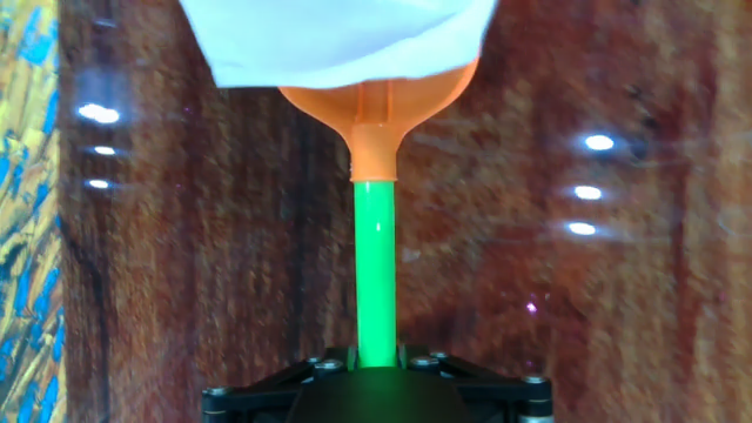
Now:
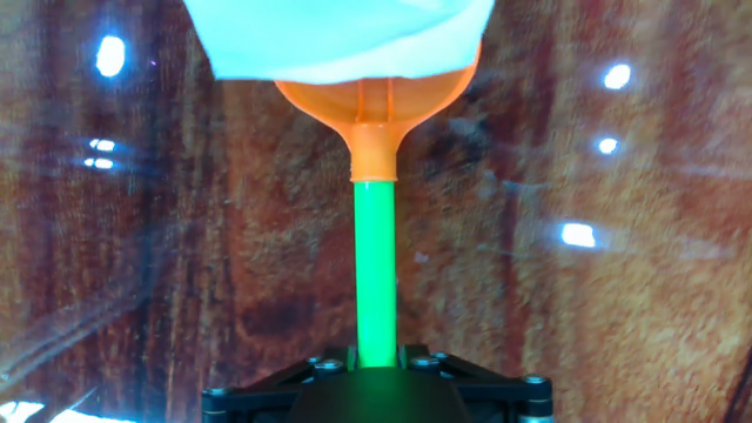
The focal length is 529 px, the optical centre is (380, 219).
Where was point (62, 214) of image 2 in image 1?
[208, 246]
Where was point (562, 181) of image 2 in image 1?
[732, 172]
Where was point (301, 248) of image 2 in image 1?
[462, 261]
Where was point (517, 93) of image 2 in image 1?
[685, 87]
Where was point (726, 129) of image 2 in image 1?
out of view
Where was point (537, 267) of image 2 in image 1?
[711, 261]
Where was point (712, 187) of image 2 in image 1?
out of view
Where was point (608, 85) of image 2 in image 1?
out of view
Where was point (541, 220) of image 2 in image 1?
[713, 213]
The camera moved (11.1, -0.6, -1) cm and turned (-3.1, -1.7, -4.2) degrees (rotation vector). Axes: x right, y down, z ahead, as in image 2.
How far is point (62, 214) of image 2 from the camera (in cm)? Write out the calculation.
Match in image 1: (208, 246)
Lens distortion: small
With the camera's turn undone = (208, 246) rotated by (3.1, 1.7, 4.2) degrees = (225, 205)
Shift in x = 225 - 62 = 163 px
Pixels from centre = 225 - 380 = -155 px
Depth = (focal length * move right - pixels from centre * move ahead) / shift = (529 * 11.1 - (-155) * (-1)) / 163 = (5871.9 - 155) / 163 = 5716.9 / 163 = 35.1 cm
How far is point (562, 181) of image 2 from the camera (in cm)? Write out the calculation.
Match in image 1: (732, 172)
Lens distortion: small
With the camera's turn undone = (732, 172) rotated by (3.1, 1.7, 4.2) degrees = (761, 169)
Shift in x = 761 - 562 = 199 px
Pixels from centre = 761 - 380 = 381 px
Depth = (focal length * move right - pixels from centre * move ahead) / shift = (529 * 11.1 - 381 * (-1)) / 199 = (5871.9 - (-381)) / 199 = 6252.9 / 199 = 31.4 cm
